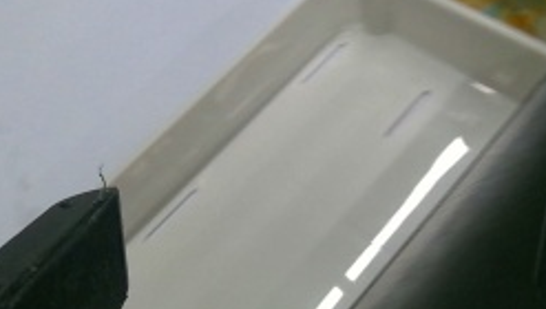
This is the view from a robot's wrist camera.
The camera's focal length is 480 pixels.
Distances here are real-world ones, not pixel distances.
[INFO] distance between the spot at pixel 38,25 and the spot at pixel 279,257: 233 millimetres.
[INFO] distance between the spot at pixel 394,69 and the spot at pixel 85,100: 178 millimetres.
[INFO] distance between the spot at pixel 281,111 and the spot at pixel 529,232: 139 millimetres.
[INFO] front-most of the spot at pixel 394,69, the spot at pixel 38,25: The spot at pixel 394,69.
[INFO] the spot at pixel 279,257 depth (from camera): 218 millimetres.
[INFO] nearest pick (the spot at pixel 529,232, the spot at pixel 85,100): The spot at pixel 529,232.
